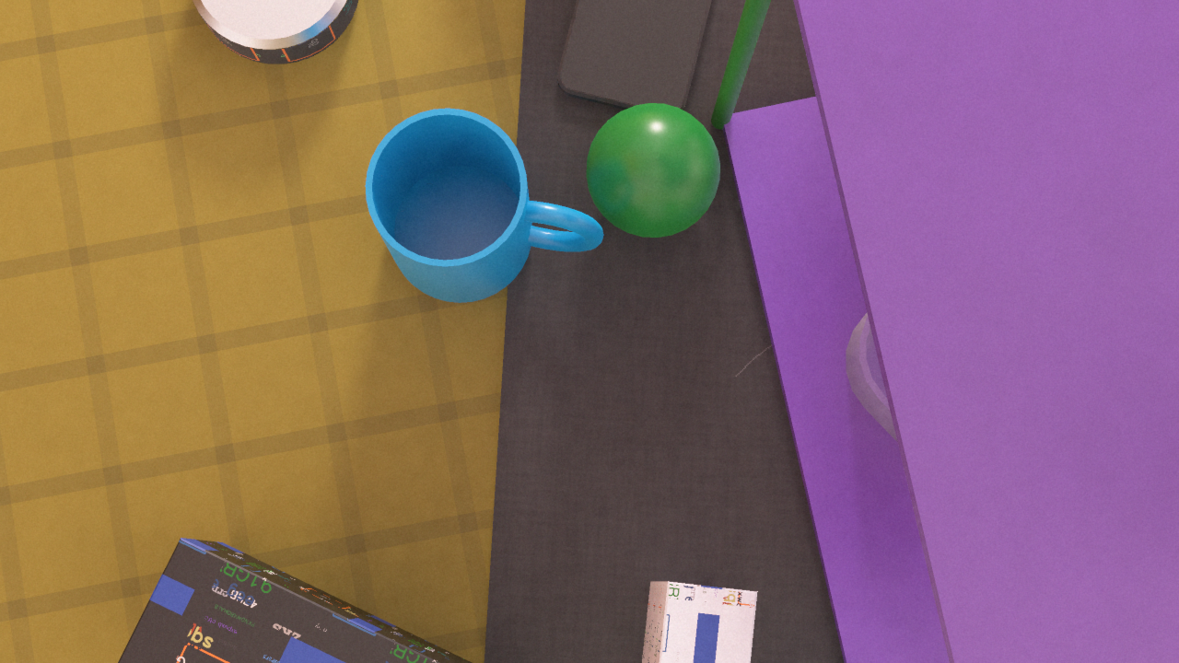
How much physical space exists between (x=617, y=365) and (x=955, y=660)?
0.329 metres

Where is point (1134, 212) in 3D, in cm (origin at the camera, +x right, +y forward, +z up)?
(19.5, 65.0, 4.3)

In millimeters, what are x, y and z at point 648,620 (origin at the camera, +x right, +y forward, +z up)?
(29, 874, -139)

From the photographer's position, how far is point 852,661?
2.928 ft

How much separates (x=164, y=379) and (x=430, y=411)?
0.447 ft

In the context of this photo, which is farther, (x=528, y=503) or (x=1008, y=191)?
(x=528, y=503)

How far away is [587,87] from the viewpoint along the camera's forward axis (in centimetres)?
93.2

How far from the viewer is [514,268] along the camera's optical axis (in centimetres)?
90.2

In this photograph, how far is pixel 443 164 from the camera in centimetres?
92.2

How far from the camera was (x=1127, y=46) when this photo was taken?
658mm

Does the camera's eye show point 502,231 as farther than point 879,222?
Yes

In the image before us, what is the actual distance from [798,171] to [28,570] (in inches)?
17.21

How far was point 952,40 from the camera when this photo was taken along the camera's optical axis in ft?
2.159

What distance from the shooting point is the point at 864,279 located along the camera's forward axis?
0.646m

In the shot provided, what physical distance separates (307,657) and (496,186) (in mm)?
264

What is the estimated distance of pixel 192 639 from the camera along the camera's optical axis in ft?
2.634
